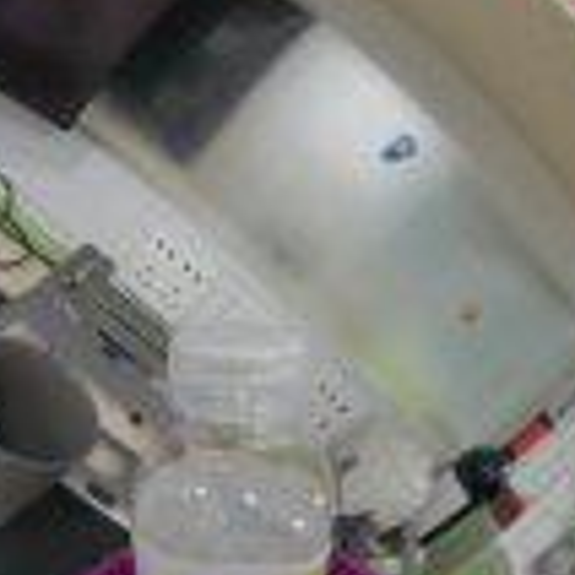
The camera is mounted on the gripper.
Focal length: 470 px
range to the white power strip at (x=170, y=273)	19.4 inches
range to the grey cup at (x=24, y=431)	10.1 inches
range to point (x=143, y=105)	19.0 inches
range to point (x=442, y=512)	19.5 inches
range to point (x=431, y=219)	20.1 inches
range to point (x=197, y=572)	3.5 inches
